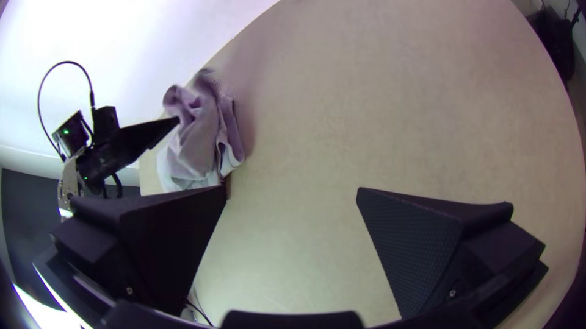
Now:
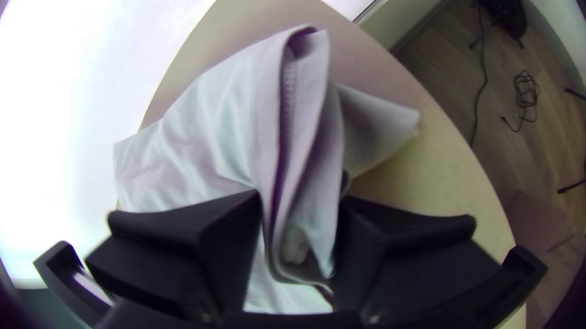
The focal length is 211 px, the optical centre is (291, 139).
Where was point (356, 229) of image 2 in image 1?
on the gripper
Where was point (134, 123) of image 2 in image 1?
out of view
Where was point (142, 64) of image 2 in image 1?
out of view
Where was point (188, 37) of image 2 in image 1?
out of view
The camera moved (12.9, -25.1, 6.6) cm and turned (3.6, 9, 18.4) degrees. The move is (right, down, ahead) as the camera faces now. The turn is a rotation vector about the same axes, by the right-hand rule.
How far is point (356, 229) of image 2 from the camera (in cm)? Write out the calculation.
Match in image 1: it moves with the camera, so can't triangulate
Estimated depth ≈ 6.0 cm
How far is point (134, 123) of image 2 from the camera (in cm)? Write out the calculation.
Match in image 1: out of view, so can't triangulate
Estimated depth ≈ 28.7 cm
